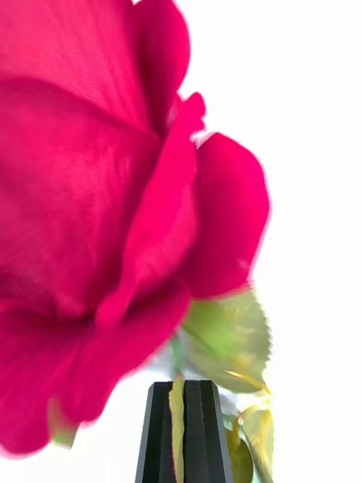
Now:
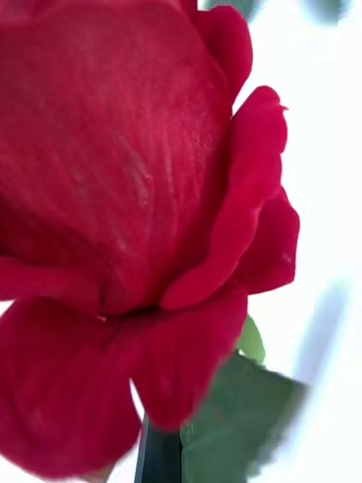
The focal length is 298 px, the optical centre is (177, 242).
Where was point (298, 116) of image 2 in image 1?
out of view
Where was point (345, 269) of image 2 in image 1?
out of view
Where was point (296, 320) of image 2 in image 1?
out of view
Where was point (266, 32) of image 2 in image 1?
out of view
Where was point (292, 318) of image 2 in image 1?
out of view
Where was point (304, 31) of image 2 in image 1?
out of view
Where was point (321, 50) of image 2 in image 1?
out of view
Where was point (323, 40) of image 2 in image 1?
out of view
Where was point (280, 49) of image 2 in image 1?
out of view
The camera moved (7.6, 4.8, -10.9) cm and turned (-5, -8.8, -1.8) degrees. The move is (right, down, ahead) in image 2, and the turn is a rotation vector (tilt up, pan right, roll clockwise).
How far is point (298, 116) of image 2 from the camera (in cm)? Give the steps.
In image 1: out of view, so can't triangulate
Estimated depth ≈ 19.2 cm
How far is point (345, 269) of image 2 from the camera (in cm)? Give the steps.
In image 1: out of view, so can't triangulate
Estimated depth ≈ 21.1 cm
